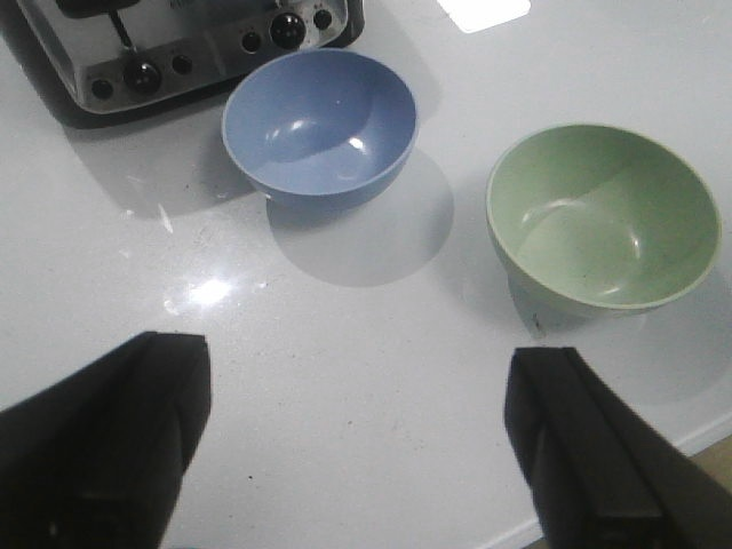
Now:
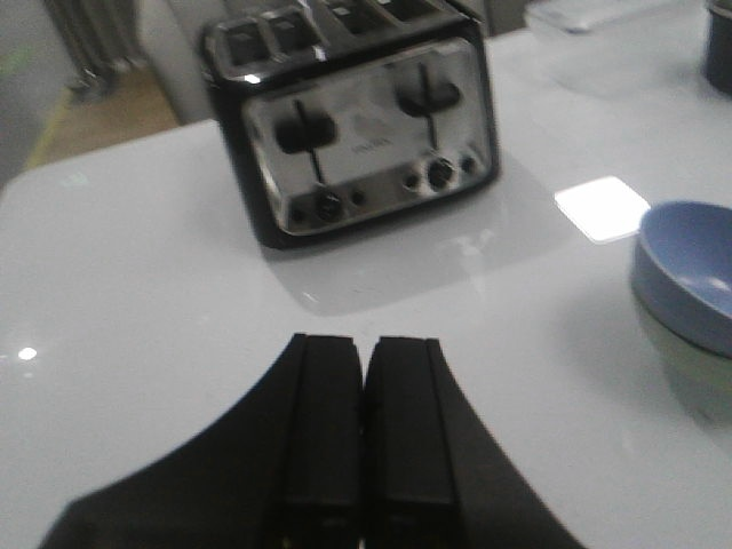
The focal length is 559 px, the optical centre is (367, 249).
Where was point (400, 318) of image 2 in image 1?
[240, 223]
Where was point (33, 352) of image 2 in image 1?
out of view
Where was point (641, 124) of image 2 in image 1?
out of view
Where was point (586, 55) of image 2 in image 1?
out of view
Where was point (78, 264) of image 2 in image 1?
out of view
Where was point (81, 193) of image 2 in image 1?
out of view
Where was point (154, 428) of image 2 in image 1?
out of view
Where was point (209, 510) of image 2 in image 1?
on the gripper
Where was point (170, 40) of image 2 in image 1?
out of view
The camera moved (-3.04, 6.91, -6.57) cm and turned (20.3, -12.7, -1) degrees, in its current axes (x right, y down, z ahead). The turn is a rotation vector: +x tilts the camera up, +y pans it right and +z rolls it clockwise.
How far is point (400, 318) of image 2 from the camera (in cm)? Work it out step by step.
In image 1: (240, 223)
Lens distortion: small
Corrected for the turn = (240, 223) rotated by (-20.3, 12.7, 1) degrees = (363, 424)
Shift in y = 424 - 318 = 106 px
Pixels from centre = 424 - 249 = 175 px
Depth = (focal length × move down - pixels from centre × move ahead) / shift = (559 × 6.91 - 175 × (-6.57)) / 106 = (3862.69 - (-1149.75)) / 106 = 5012.44 / 106 = 47.3 cm
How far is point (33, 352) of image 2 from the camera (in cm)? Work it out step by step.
In image 1: out of view, so can't triangulate
Estimated depth ≈ 51.6 cm
